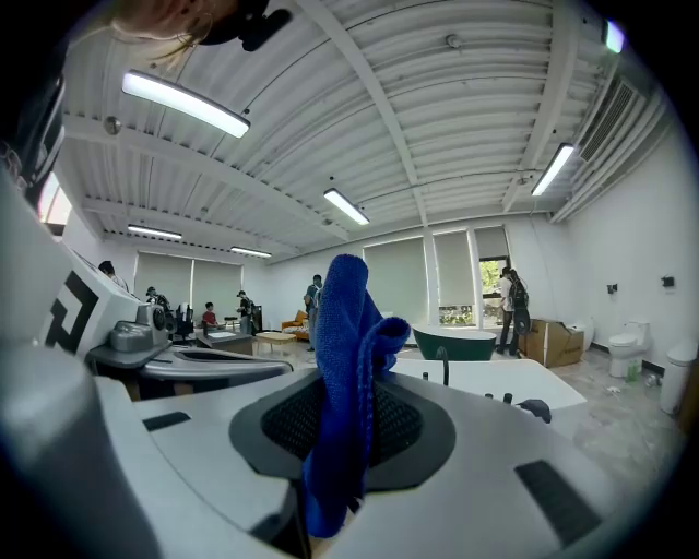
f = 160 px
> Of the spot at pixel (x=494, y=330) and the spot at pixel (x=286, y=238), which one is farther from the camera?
the spot at pixel (x=286, y=238)
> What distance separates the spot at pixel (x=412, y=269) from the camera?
around 3.63 meters
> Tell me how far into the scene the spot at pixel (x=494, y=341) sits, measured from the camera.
around 1.72 meters
